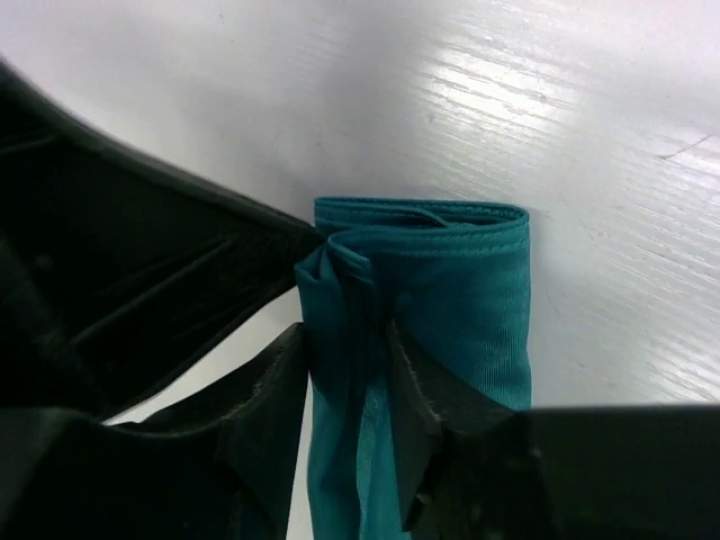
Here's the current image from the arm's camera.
| gripper advance to level with the cloth at 441,267 | 0.5 centimeters. |
| the cloth at 441,267 side relative to gripper (left/right) | Right. |
